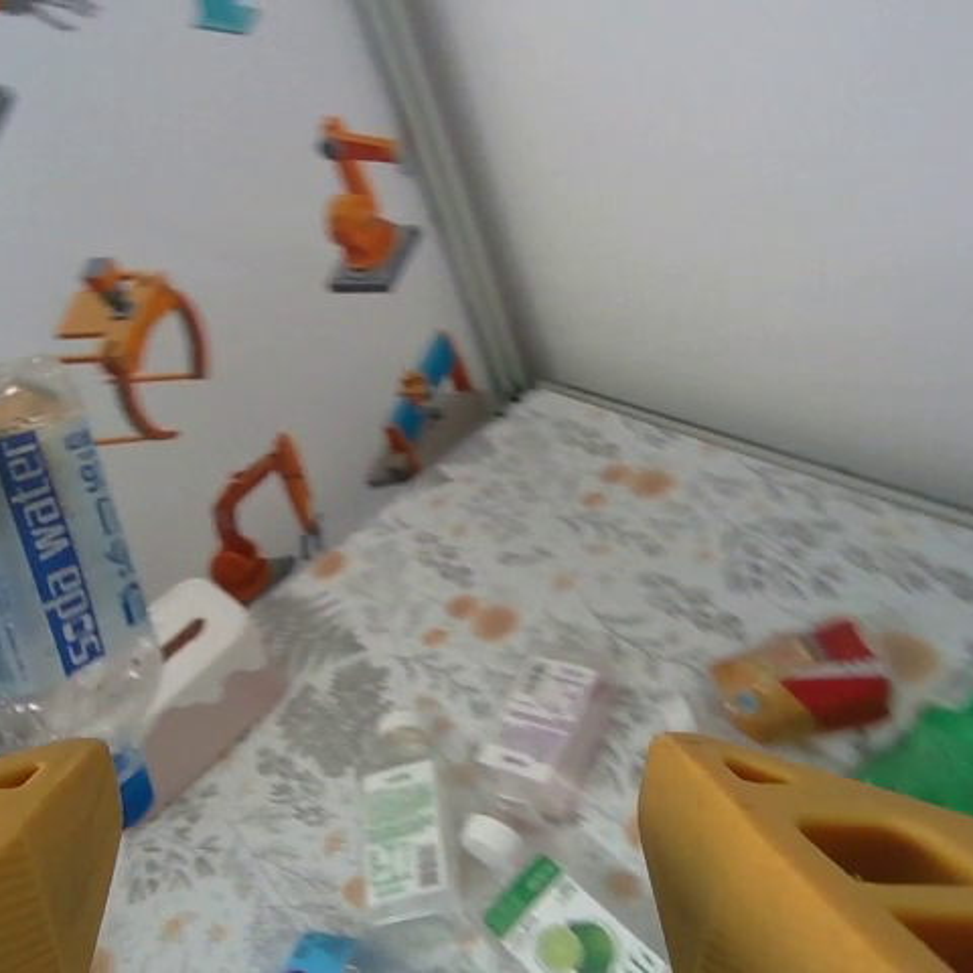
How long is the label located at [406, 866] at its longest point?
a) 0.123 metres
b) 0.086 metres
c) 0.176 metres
b)
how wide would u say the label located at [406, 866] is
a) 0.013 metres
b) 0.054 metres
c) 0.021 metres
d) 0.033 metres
b)
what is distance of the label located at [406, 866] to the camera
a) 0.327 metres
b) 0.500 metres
b)
